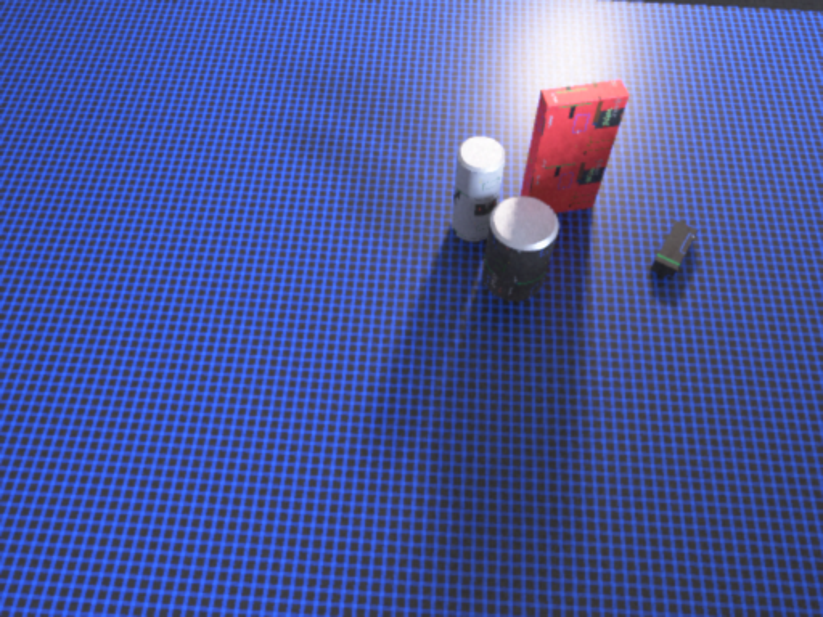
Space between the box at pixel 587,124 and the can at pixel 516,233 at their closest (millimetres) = 55
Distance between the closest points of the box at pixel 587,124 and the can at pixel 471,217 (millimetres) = 41
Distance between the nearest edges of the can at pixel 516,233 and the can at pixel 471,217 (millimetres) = 25
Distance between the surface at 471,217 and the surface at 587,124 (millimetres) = 167
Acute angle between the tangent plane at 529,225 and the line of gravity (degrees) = 90
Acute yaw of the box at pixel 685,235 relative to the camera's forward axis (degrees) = 31
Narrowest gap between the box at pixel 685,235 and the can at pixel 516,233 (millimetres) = 129
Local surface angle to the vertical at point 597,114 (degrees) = 0
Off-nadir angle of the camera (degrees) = 32
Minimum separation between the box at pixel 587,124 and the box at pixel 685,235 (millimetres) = 99
